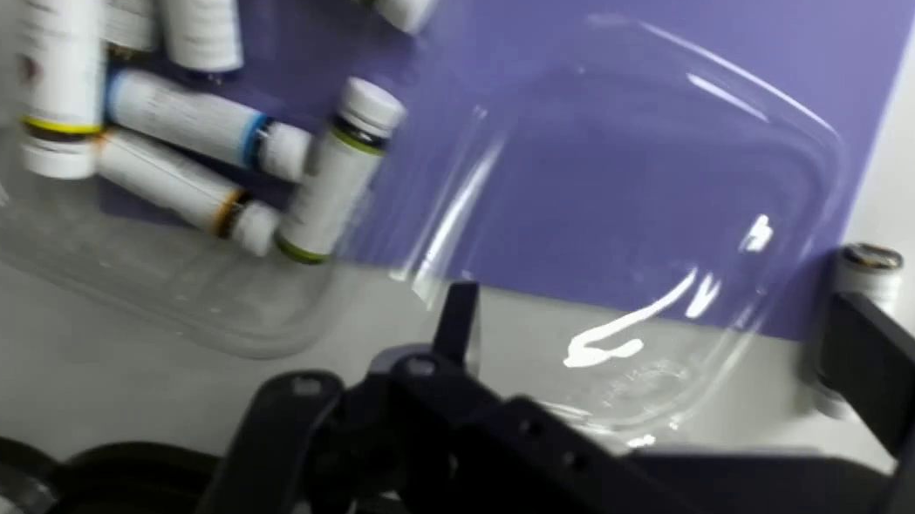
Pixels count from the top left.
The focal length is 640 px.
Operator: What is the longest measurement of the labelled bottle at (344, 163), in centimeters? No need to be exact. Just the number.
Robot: 8
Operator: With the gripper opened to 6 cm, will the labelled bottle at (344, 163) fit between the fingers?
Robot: Yes.
